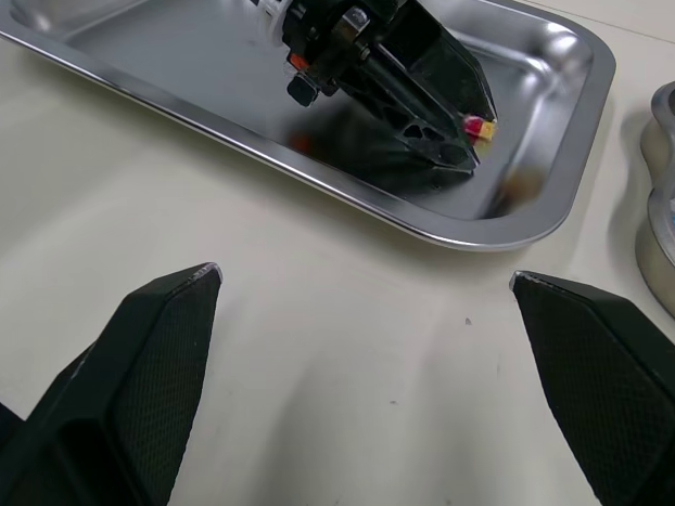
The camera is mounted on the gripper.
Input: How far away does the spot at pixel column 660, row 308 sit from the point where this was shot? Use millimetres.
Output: 166
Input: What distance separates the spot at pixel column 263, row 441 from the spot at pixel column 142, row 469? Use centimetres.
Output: 7.5
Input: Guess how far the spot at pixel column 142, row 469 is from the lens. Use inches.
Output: 2.4
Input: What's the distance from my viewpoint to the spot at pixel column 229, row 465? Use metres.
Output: 0.126
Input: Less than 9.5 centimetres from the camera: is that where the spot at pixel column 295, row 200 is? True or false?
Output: False
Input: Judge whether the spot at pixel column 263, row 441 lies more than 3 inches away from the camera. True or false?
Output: True
